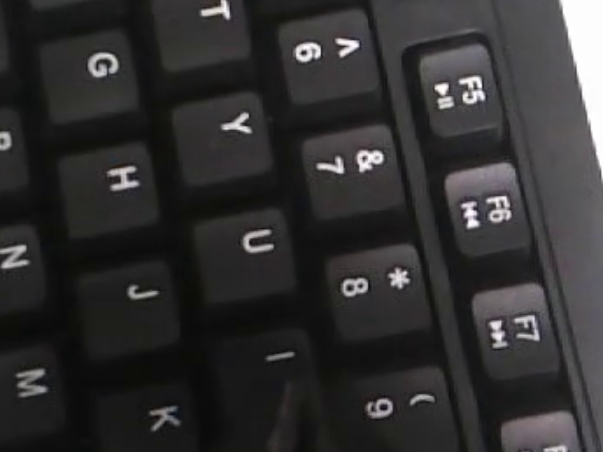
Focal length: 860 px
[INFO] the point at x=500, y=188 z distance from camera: 13.2cm.
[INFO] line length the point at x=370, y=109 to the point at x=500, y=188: 2.4cm.
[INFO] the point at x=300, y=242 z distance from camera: 13.4cm.
